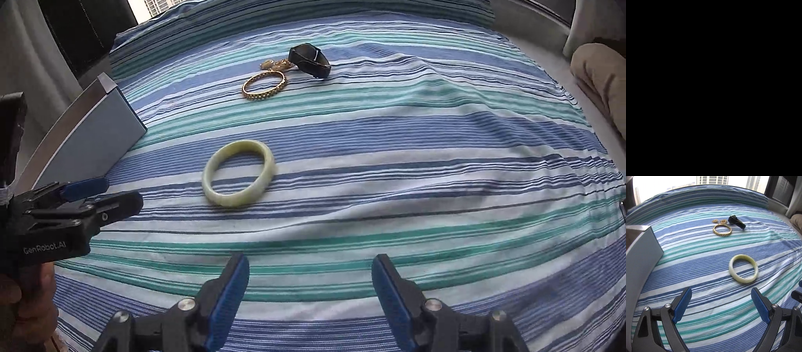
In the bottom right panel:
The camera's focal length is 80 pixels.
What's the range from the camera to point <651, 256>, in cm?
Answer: 17
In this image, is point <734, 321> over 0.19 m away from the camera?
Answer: no
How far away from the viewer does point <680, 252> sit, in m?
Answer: 0.22
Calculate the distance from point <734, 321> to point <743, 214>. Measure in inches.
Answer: 19
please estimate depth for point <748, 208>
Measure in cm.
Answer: 45
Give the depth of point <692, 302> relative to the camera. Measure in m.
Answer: 0.16
